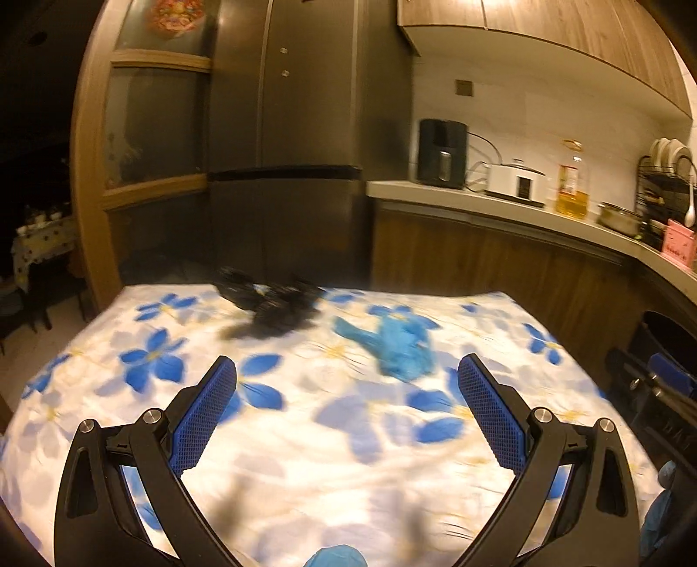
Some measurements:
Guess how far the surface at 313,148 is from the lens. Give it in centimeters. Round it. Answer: Looks like 75 cm.
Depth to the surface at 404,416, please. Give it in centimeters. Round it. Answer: It's 21 cm away.
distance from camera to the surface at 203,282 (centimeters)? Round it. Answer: I'd estimate 124 cm.
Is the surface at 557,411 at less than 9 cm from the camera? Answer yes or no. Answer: no
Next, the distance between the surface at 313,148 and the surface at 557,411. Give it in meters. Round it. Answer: Close to 0.85 m.
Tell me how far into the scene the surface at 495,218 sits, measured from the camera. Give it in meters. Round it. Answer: It's roughly 0.71 m from the lens.
